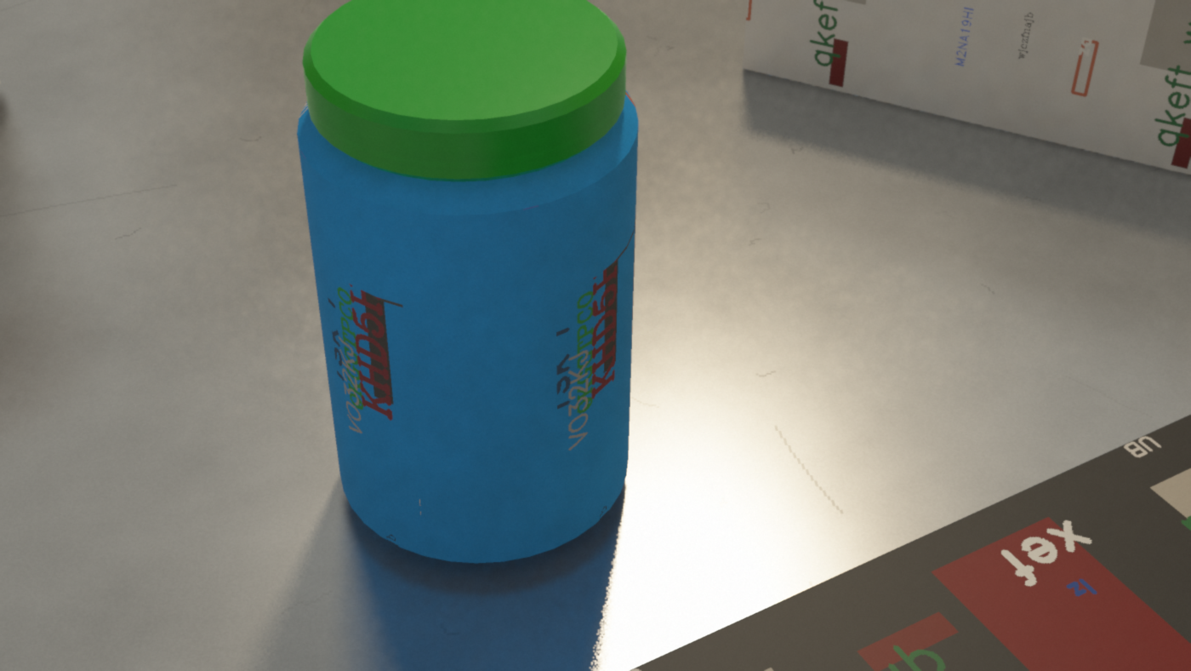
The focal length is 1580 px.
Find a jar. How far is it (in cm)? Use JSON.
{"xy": [474, 266], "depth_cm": 34.0}
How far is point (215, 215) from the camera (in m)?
0.528
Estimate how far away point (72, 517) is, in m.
0.417
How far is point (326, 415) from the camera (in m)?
0.449
